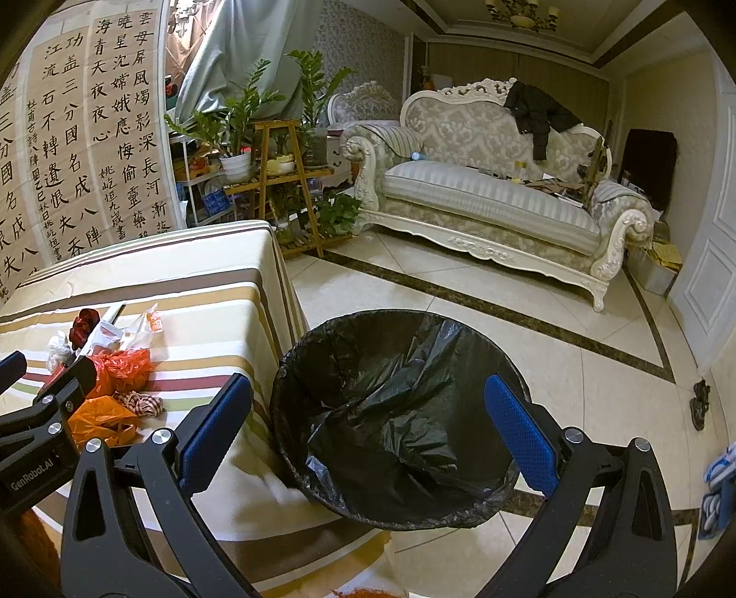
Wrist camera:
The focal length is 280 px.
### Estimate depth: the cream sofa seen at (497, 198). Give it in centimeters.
About 125.9 centimeters.

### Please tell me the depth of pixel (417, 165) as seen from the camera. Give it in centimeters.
About 148.3 centimeters.

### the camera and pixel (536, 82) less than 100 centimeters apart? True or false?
False.

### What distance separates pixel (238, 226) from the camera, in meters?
About 0.423 meters.

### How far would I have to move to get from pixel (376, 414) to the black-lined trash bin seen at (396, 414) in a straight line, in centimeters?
About 2.6 centimeters.

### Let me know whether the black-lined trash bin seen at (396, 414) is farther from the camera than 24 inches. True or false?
False.

